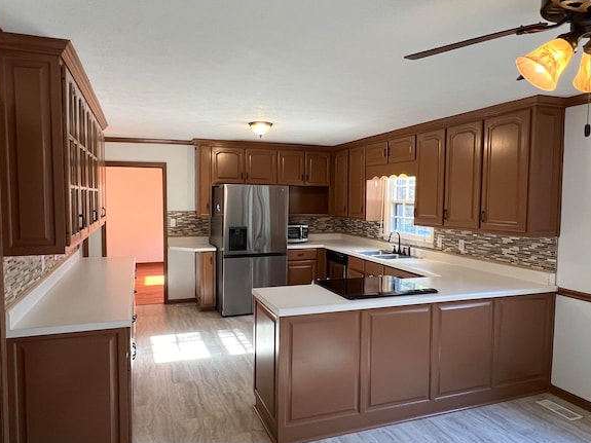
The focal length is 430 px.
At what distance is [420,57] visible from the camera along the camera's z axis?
145 centimetres

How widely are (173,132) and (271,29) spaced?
10.7 feet

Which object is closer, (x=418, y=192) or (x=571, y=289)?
(x=571, y=289)

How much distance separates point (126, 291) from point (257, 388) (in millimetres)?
1148

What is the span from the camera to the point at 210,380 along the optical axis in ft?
11.3

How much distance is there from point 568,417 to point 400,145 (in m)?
2.72

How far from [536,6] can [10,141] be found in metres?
2.30

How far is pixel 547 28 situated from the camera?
4.03ft

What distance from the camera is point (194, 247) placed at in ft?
17.8

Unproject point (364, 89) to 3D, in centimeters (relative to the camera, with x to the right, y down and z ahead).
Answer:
(45, -86, 280)

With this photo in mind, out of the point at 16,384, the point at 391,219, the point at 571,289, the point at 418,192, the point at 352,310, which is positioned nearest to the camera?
the point at 16,384

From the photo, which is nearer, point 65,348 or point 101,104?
point 65,348

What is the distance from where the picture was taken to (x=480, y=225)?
3.47 metres

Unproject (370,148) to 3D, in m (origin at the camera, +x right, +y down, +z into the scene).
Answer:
(0.88, -0.86, 5.02)

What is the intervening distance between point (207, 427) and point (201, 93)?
87.4 inches

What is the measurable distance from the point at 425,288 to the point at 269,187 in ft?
9.09

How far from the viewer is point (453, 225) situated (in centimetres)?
373

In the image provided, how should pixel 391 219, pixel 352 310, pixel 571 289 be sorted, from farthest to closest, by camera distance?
pixel 391 219 → pixel 571 289 → pixel 352 310

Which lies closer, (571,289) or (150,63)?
(150,63)

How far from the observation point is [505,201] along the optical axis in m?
3.25

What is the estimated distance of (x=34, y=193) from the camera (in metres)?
2.03

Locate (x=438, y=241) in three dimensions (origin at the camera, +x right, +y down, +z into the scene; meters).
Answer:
(1.45, 0.20, 4.37)

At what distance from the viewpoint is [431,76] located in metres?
2.48
